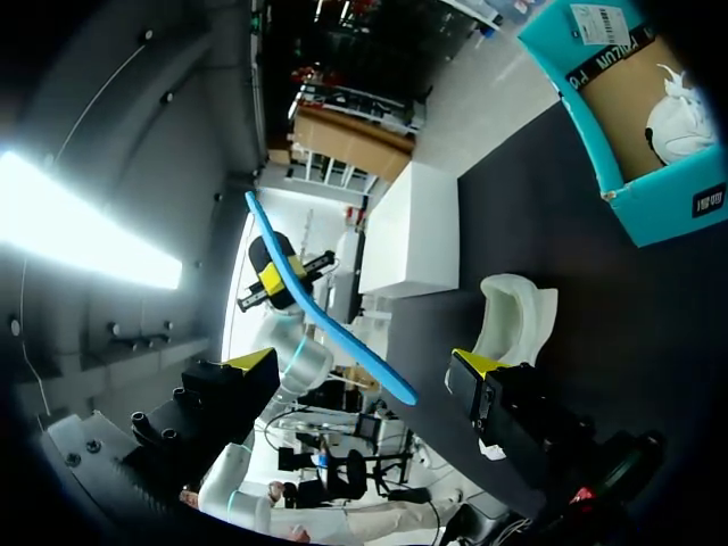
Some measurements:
Next, the distance between point (422, 90) and point (267, 391). Answer in metres. Roughly is fine. Reply in plain English. Point (422, 90) and point (267, 391) sit about 4.2 m from each other.
Let me know the depth of point (427, 292). Answer in metres. Roughly is fine. Reply in plain English. Along the camera's viewing axis, point (427, 292) is 0.6 m out.
how far away is point (178, 313) from point (427, 292)
Answer in metres. Roughly is fine. Reply in plain English. Point (178, 313) lies at a distance from point (427, 292) of about 4.6 m.
how far away is point (178, 313) from the camera in this shot
Answer in metres. Roughly is fine. Reply in plain English. The range from the camera to point (178, 313) is 3.4 m.
the depth at point (374, 473) in metres? Roughly is fine. Reply in plain English. The distance from the camera to point (374, 473) comes out to 1.8 m.
